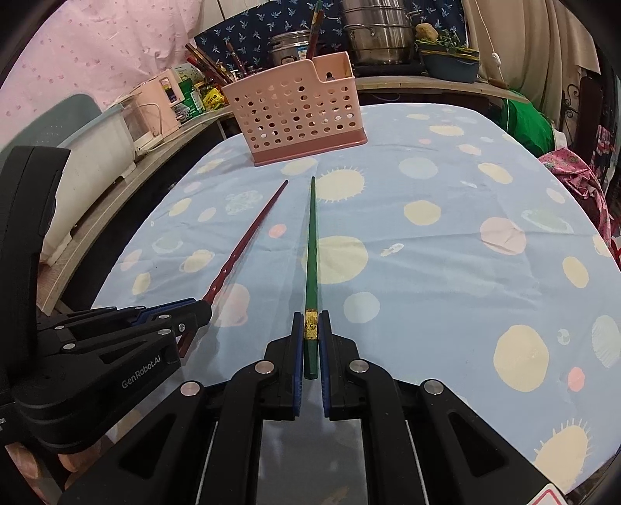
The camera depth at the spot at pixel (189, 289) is 211mm.
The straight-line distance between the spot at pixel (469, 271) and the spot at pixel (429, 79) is 806mm.
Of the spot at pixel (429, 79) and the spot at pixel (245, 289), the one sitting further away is the spot at pixel (429, 79).
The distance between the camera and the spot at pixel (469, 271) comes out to 149mm.
